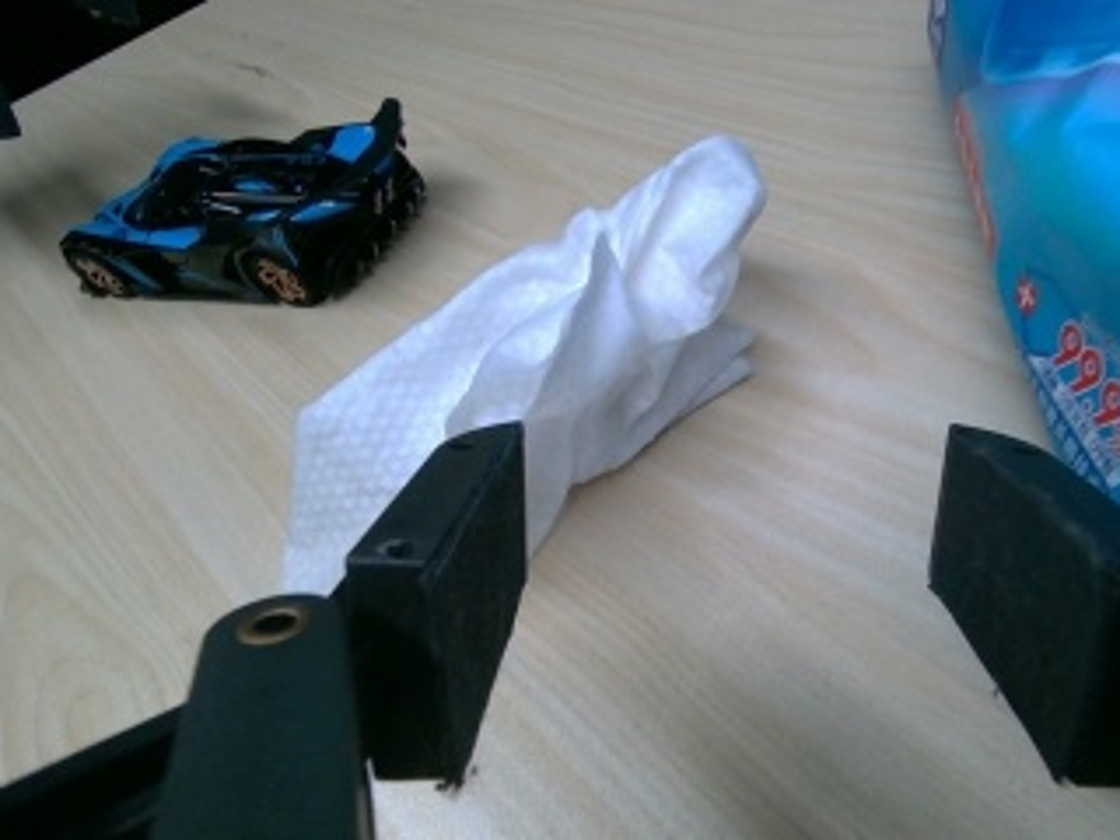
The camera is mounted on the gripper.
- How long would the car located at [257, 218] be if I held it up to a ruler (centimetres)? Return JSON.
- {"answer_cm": 13.2}
